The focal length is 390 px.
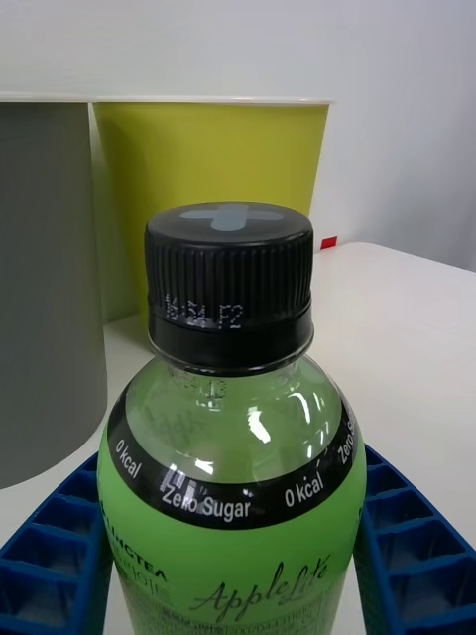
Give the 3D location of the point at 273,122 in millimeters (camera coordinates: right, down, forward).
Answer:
(25, -137, 270)

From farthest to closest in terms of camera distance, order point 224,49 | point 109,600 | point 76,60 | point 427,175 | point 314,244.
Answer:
point 427,175 > point 314,244 > point 224,49 > point 76,60 > point 109,600

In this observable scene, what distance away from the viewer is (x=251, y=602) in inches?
2.93

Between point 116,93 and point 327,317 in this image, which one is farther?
point 327,317

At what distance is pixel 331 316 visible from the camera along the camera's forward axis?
18.80 inches

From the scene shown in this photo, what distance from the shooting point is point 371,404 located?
33.8cm

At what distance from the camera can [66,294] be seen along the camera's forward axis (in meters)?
0.238

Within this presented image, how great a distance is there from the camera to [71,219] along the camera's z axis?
22.8 centimetres

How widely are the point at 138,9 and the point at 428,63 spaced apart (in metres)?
0.511

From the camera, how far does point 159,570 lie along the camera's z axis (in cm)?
7.4

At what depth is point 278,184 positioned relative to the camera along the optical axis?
0.982 feet

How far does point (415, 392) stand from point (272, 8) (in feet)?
1.447

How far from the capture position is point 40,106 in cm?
18.5

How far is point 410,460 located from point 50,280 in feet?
0.896

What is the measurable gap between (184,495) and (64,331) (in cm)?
20.1

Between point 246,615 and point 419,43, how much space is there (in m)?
0.772

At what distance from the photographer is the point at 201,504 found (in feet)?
0.235

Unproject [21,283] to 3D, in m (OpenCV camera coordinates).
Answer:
(-0.116, -0.019, 0.208)

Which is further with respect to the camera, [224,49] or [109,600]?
[224,49]

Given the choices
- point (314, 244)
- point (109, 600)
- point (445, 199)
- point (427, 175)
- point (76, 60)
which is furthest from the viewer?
point (445, 199)

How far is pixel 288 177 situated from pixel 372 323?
232mm

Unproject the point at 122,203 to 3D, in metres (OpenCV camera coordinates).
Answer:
(-0.094, -0.095, 0.320)

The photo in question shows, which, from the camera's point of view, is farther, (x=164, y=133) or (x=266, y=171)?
(x=266, y=171)
